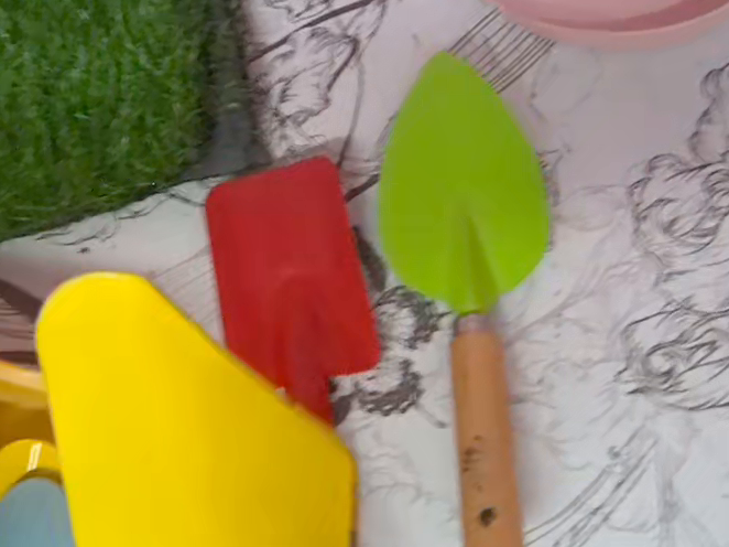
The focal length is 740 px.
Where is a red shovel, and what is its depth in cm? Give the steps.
Location: (293, 295)
Edge pixels: (222, 315), (363, 279)
Size in the image = sqrt((363 - 222)^2 + (315 - 279)^2) = 146 px
True size: about 6.4 cm
Distance = focal length * true size / size in the image = 740 * 6.4 / 146 = 32.4 cm
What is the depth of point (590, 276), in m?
0.304
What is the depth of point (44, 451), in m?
0.318
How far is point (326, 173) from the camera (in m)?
0.326
